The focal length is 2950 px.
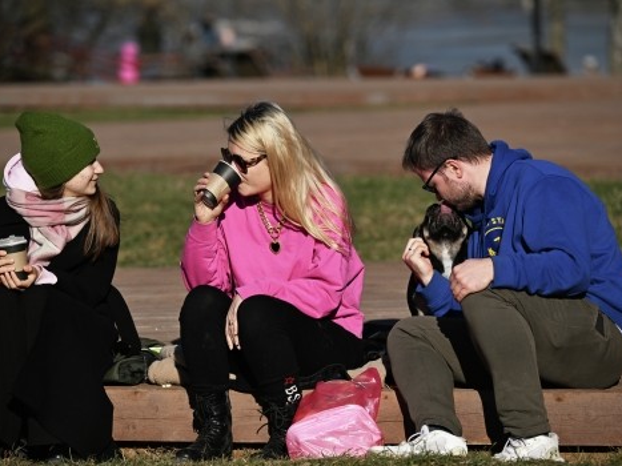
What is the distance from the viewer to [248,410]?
419 inches

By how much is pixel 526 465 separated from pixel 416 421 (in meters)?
0.68

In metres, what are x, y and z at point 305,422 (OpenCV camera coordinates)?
(-0.02, 0.65, 10.07)

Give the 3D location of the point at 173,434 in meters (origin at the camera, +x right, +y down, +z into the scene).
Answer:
(-0.50, 0.74, 10.86)

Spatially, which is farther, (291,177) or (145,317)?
(145,317)

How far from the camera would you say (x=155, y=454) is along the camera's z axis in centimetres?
1093

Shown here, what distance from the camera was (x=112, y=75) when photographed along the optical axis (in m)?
68.9

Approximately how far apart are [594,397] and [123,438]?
75.8 inches

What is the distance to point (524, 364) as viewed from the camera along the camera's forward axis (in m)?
9.52

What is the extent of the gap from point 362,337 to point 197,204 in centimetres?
114

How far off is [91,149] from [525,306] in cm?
213

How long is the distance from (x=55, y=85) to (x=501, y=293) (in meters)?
43.9

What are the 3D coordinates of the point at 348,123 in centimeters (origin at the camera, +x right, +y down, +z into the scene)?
(41, -121, 3247)

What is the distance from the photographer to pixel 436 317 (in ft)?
34.0

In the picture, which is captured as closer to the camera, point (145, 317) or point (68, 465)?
point (68, 465)

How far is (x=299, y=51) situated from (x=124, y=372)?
62.5 metres

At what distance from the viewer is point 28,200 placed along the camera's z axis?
1101 cm

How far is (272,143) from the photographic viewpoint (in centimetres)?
1067

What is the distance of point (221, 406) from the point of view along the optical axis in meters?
10.5

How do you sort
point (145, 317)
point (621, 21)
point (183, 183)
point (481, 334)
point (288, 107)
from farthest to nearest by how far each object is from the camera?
point (621, 21), point (288, 107), point (183, 183), point (145, 317), point (481, 334)

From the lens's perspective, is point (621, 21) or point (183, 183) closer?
point (183, 183)

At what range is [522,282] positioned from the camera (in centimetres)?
960

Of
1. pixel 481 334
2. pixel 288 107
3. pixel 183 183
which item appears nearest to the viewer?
pixel 481 334
